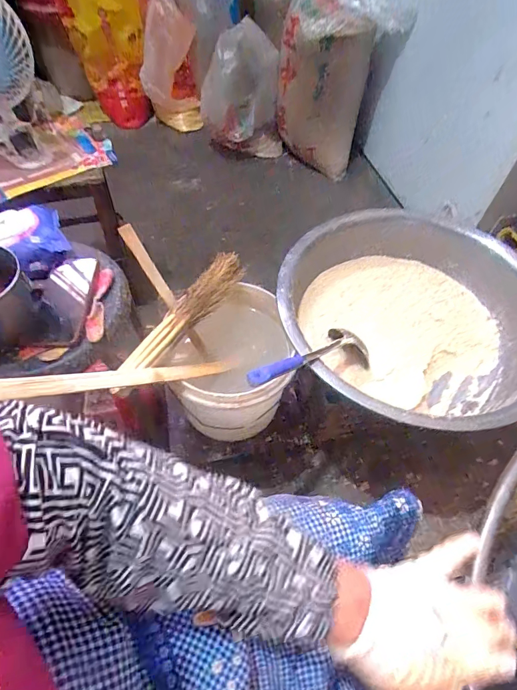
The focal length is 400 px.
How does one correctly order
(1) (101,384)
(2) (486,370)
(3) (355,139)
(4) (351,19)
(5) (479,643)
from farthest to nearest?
(3) (355,139) → (4) (351,19) → (2) (486,370) → (1) (101,384) → (5) (479,643)

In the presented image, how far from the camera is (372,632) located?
0.296 meters

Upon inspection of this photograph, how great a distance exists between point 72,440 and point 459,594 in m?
0.345

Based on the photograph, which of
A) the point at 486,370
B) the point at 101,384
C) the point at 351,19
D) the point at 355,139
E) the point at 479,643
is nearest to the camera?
the point at 479,643

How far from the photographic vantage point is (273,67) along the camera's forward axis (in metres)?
1.415

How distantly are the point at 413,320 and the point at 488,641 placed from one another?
642 millimetres

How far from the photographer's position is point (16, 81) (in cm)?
83.5

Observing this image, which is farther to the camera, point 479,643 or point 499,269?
point 499,269

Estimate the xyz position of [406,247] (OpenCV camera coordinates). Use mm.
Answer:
(344, -227, 920)

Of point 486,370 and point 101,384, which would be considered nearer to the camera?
point 101,384

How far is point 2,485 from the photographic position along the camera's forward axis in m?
0.213

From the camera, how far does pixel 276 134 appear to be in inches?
60.16

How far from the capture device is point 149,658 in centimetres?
34.4

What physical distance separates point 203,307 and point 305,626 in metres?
0.509

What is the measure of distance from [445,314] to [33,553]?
87.7 centimetres

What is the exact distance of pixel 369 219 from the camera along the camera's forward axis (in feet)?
2.955

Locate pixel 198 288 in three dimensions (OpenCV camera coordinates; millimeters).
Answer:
(-108, -101, 708)

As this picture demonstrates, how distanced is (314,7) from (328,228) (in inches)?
35.42

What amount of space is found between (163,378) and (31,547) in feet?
1.398

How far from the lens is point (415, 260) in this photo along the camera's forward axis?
928 mm

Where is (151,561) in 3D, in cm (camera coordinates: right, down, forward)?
(-7.1, 14.2, 26.1)

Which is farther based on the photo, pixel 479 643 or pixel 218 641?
pixel 218 641

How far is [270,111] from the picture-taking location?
1571 mm
